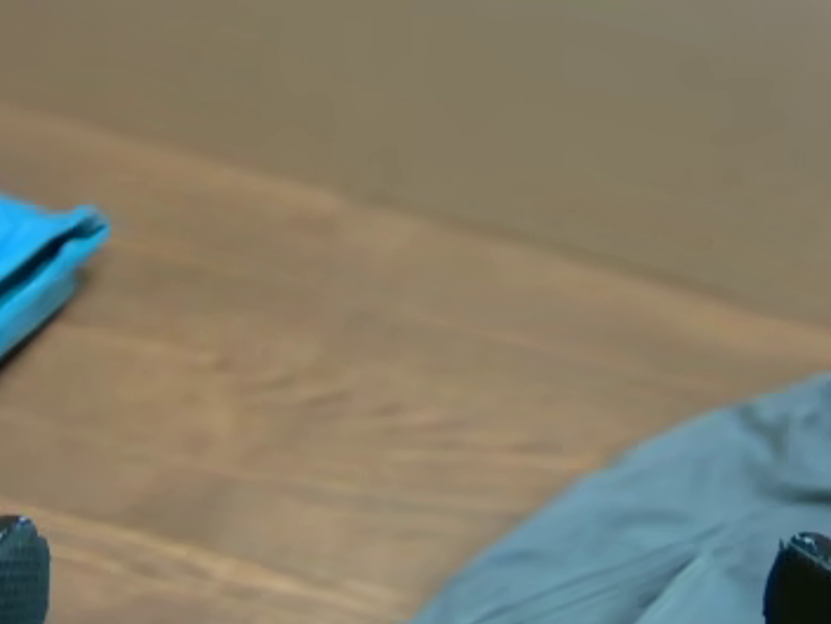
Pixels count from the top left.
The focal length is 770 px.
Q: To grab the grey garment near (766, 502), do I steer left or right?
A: I'd say right.
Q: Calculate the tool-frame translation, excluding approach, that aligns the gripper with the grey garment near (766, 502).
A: Go 7 in right and 7 in down.
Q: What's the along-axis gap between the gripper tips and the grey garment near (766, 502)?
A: About 8 in, forward only.
